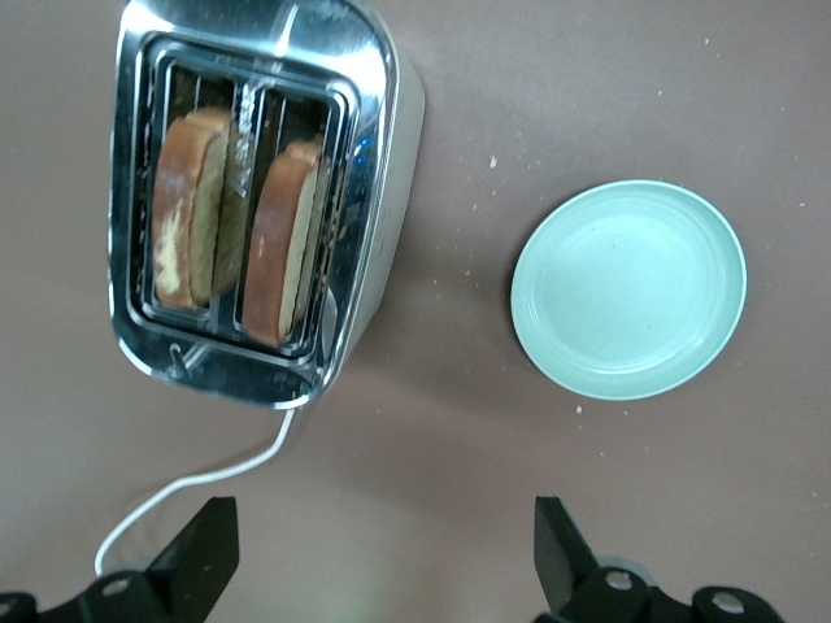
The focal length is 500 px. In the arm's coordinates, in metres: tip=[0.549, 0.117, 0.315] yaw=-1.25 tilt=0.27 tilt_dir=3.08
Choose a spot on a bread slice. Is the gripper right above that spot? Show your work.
Bread slice: at (287, 200)
Going straight down, the gripper lands at: (444, 267)
Error right in the picture ≈ -0.062 m
Error up in the picture ≈ 0.087 m
Picture right, in the arm's axes = (cos(yaw), sin(yaw)) = (cos(-1.25), sin(-1.25)) = (0.315, -0.949)
Picture up, in the arm's axes = (-sin(yaw), cos(yaw)) = (0.949, 0.315)
Move = error right × picture right + error up × picture up = -0.062 × (0.315, -0.949) + 0.087 × (0.949, 0.315) = (0.063, 0.086) m
Target = tip + move = (0.549, 0.117) + (0.063, 0.086) = (0.612, 0.203) m
Length of the move = √(0.063² + 0.086²) = 0.107 m
Lined up (within 0.02 m)? 0.107 ≥ 0.02, so no
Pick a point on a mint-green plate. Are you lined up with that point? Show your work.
Mint-green plate: at (630, 288)
Going straight down, the gripper lands at: (444, 267)
Error right in the picture ≈ 0.168 m
Error up in the picture ≈ -0.018 m
Picture right, in the arm's axes = (cos(yaw), sin(yaw)) = (cos(-1.25), sin(-1.25)) = (0.315, -0.949)
Picture up, in the arm's axes = (-sin(yaw), cos(yaw)) = (0.949, 0.315)
Move = error right × picture right + error up × picture up = 0.168 × (0.315, -0.949) + (-0.018) × (0.949, 0.315) = (0.036, -0.165) m
Target = tip + move = (0.549, 0.117) + (0.036, -0.165) = (0.585, -0.048) m
Length of the move = √(0.036² + (-0.165)²) = 0.169 m
Lined up (within 0.02 m)? 0.169 ≥ 0.02, so no
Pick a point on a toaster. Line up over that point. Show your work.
Toaster: at (299, 68)
Going straight down, the gripper lands at: (444, 267)
Error right in the picture ≈ -0.063 m
Error up in the picture ≈ 0.149 m
Picture right, in the arm's axes = (cos(yaw), sin(yaw)) = (cos(-1.25), sin(-1.25)) = (0.315, -0.949)
Picture up, in the arm's axes = (-sin(yaw), cos(yaw)) = (0.949, 0.315)
Move = error right × picture right + error up × picture up = -0.063 × (0.315, -0.949) + 0.149 × (0.949, 0.315) = (0.122, 0.107) m
Target = tip + move = (0.549, 0.117) + (0.122, 0.107) = (0.671, 0.224) m
Length of the move = √(0.122² + 0.107²) = 0.162 m
Lined up to begin with (within 0.02 m)? 0.162 ≥ 0.02, so no
